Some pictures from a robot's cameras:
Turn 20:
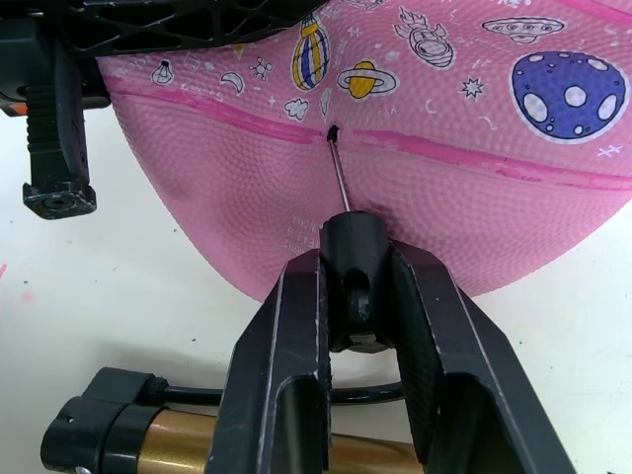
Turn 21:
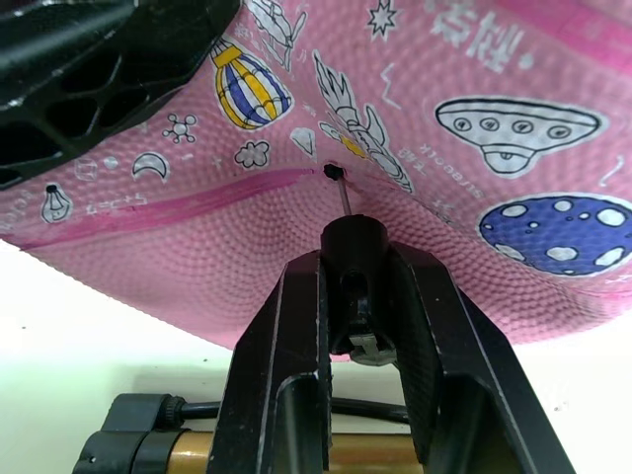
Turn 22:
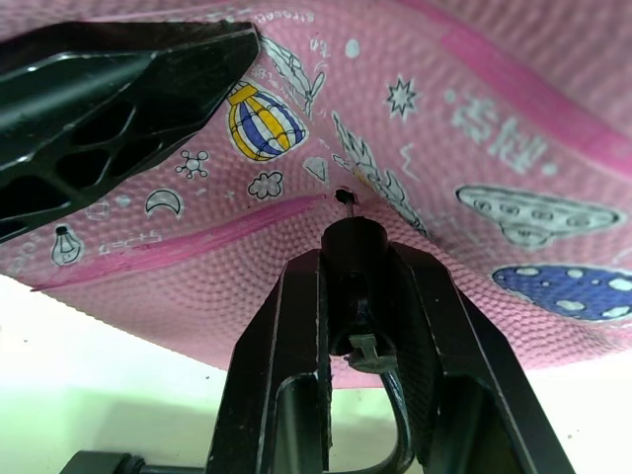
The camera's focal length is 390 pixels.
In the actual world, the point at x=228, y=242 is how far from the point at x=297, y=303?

Roughly 40 mm.

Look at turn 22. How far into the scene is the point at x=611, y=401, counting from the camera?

Roughly 164 mm.

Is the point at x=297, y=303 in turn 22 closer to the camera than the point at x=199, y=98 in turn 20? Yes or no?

Yes.

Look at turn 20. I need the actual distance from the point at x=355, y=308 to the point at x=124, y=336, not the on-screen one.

Roughly 171 mm.

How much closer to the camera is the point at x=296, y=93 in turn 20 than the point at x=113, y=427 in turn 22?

82 mm.

